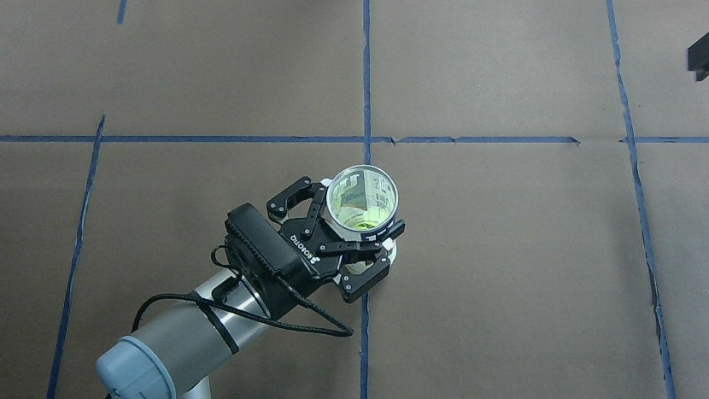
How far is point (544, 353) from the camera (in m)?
0.790
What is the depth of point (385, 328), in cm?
79.5
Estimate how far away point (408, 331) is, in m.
0.798
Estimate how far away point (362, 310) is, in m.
0.803
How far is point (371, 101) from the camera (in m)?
0.924
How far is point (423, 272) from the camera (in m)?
0.826
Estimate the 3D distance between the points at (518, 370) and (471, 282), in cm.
13.0
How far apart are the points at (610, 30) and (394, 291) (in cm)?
56.0
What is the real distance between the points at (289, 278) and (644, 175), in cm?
59.5
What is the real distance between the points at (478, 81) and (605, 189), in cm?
25.2
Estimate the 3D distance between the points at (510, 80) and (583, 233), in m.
0.267
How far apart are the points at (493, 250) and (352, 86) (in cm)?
33.4
